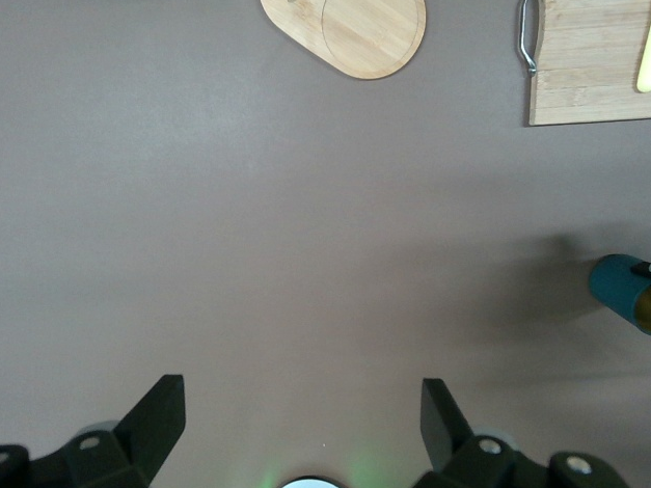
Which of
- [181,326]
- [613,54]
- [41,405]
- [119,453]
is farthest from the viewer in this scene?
[41,405]

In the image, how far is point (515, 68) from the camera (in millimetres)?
511

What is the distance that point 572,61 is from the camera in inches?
19.33

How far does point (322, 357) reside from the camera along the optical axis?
61.6cm

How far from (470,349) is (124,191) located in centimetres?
55.7

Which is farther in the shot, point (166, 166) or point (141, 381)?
point (141, 381)

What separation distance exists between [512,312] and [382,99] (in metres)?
0.357

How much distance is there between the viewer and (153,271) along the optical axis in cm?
59.6

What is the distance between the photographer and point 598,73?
1.617 ft

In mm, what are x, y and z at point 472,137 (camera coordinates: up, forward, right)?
(141, 533, 196)

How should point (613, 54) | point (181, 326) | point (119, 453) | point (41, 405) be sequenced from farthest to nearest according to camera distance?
point (41, 405) → point (181, 326) → point (613, 54) → point (119, 453)

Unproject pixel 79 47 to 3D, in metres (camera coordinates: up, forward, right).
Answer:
(0.257, 0.528, -0.322)

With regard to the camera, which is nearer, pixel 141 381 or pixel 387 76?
pixel 387 76

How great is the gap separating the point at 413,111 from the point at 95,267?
50.9 centimetres

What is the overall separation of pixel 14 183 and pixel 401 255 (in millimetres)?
561

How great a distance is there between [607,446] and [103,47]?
0.948 m

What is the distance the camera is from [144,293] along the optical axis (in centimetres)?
60.4

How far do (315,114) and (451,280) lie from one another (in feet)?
0.988

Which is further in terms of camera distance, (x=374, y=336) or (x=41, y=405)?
(x=41, y=405)

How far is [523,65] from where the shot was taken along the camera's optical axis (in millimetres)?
510

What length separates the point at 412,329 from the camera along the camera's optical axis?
599mm

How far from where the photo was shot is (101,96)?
0.541m

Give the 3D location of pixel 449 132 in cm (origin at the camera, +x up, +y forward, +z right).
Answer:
(14.8, 53.3, 16.4)
